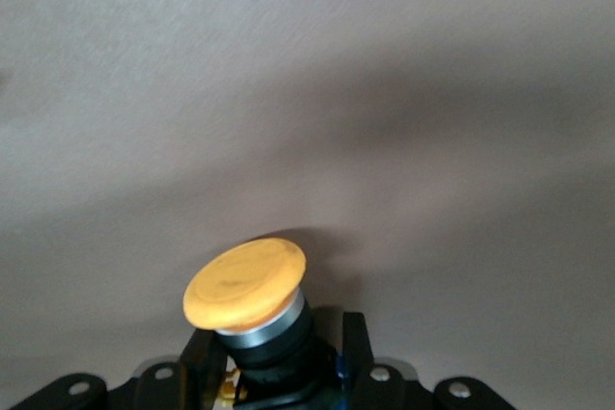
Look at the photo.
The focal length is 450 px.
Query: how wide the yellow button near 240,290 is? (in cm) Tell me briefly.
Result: Best guess: 4 centimetres.
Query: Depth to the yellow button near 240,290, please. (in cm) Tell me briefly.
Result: About 13 centimetres from the camera.
